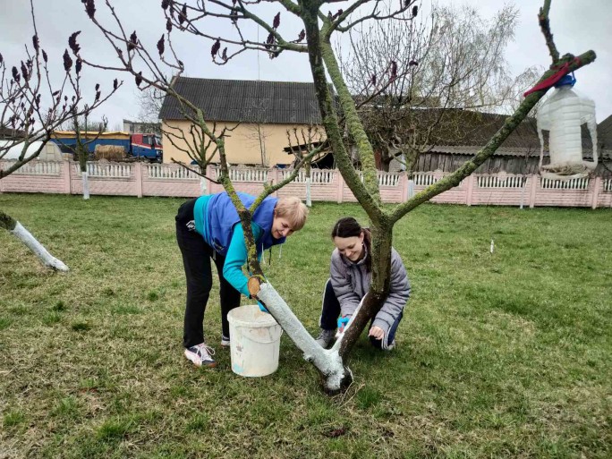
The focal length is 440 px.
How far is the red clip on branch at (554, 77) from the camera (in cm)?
186.5
